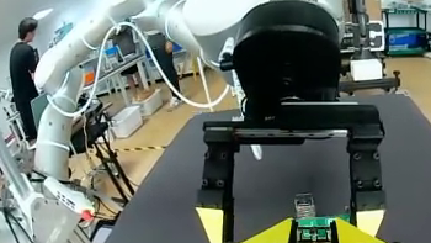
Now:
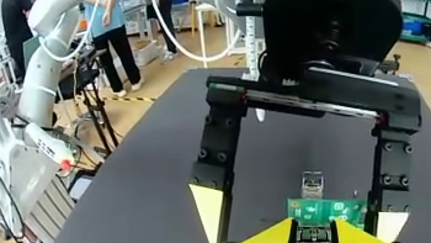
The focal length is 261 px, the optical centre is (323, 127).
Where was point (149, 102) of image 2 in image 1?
[160, 150]
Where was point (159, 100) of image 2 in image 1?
[169, 147]
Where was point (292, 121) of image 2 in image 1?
[294, 151]
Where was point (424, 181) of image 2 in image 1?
[425, 189]
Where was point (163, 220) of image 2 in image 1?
out of view
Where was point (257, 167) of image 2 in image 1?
[265, 197]
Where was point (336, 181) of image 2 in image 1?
[340, 201]
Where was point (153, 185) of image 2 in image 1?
[170, 224]
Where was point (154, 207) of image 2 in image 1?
out of view
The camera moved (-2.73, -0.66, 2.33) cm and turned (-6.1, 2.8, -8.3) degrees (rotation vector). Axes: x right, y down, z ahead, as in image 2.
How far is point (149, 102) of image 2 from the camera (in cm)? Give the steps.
Match in image 1: (160, 150)
Lens distortion: too large to triangulate
Depth by eye ≈ 196.0 cm
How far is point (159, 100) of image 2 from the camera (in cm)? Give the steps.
Match in image 1: (169, 147)
Lens distortion: too large to triangulate
Depth by eye ≈ 56.2 cm
